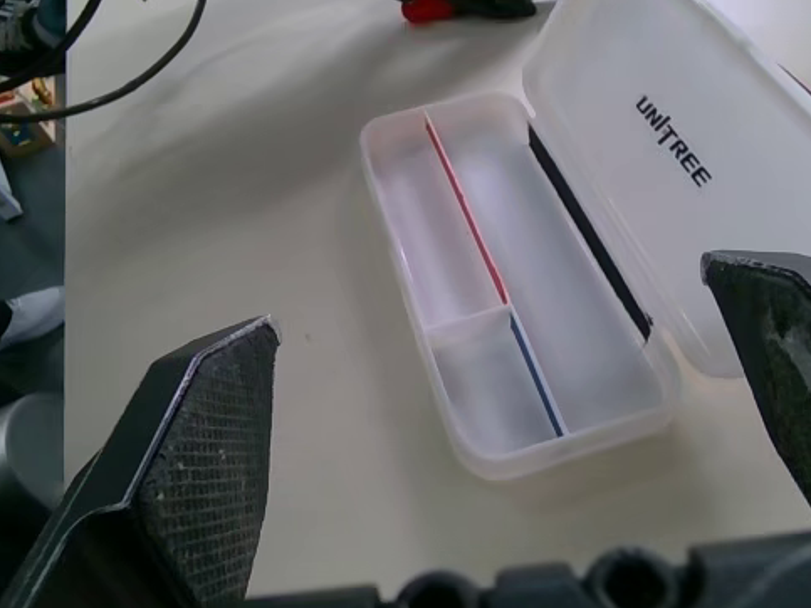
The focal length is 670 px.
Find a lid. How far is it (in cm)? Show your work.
Position in the image: (689, 148)
Edge pixels: (601, 237), (773, 65)
Apparent size = √((773 - 601)² + (237 - 65)²) = 243 px
Physical size ≈ 8.9 cm
Distance = focal length × physical size / apparent size = 670 × 8.9 / 243 = 24.5 cm
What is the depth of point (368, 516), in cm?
23.3
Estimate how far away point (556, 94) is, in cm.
31.5
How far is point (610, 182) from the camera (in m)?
0.281
